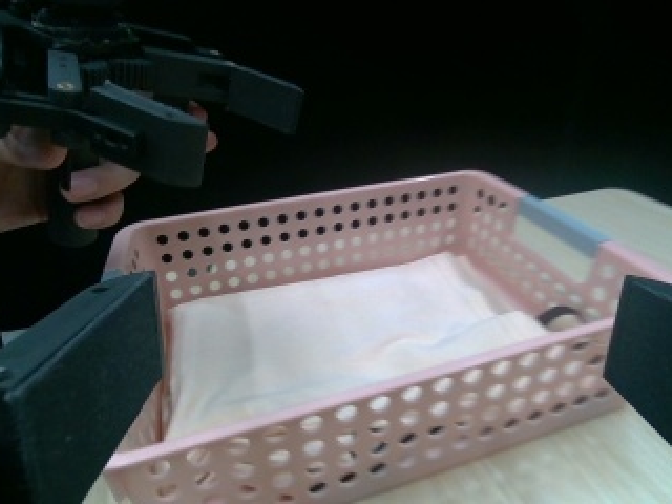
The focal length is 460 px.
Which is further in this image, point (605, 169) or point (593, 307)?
point (605, 169)

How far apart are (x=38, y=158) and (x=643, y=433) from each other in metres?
0.33

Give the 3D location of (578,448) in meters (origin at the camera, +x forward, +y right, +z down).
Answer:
(0.250, 0.134, 0.108)

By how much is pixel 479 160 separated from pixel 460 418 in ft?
3.27

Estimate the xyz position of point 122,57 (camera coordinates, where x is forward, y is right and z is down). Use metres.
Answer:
(0.208, -0.098, -0.089)

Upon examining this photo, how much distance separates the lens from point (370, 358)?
307mm

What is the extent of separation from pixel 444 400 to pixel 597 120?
4.277 ft

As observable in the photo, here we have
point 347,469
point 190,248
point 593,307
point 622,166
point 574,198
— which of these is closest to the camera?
point 347,469

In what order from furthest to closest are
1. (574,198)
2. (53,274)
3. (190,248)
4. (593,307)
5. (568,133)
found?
(568,133) > (53,274) > (574,198) > (190,248) > (593,307)

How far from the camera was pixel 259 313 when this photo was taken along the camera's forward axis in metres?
0.36

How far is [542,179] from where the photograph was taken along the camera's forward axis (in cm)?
124.7

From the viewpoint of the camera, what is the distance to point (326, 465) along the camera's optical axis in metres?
0.20

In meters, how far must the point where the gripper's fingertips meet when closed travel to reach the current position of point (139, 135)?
0.09

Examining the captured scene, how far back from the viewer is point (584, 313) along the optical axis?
294 mm

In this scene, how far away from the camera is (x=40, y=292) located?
3.200 ft

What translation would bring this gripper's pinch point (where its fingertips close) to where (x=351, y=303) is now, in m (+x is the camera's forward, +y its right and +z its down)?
(0.254, 0.003, 0.035)

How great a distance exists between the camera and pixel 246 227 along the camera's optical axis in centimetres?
35.5

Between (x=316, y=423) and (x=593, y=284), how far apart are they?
0.668 ft

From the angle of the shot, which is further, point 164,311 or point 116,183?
point 164,311

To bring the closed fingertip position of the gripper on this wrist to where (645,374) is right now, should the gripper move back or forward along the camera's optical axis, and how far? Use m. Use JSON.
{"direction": "back", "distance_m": 0.040}

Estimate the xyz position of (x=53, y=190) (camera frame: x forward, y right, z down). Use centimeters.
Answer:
(22.3, -13.8, -3.0)

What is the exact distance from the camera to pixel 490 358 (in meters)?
0.20

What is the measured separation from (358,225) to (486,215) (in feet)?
0.36

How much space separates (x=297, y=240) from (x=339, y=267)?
48 millimetres

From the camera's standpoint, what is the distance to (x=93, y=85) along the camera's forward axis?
0.17m

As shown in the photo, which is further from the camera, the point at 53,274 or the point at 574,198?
the point at 53,274

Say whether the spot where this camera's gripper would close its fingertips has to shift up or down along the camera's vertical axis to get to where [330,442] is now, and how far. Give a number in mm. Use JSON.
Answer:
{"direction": "down", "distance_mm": 75}
